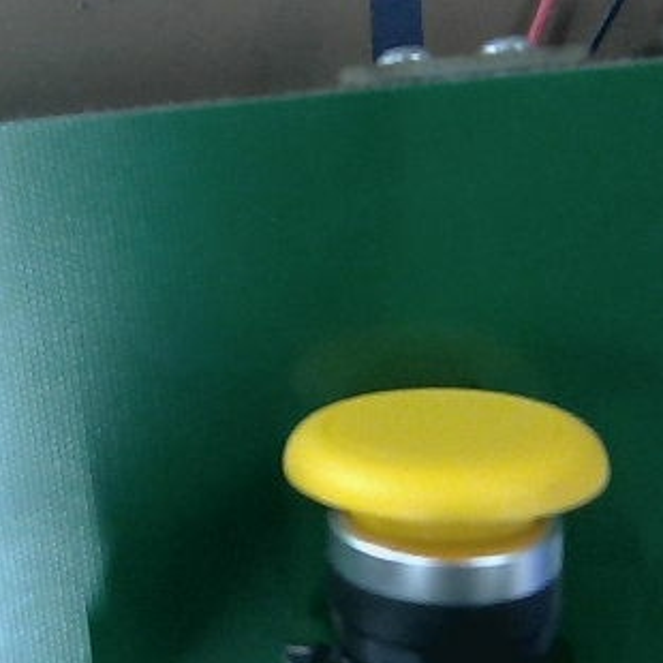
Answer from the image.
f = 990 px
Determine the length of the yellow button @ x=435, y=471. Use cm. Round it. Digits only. 4
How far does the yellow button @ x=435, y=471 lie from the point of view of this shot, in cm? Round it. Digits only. 12
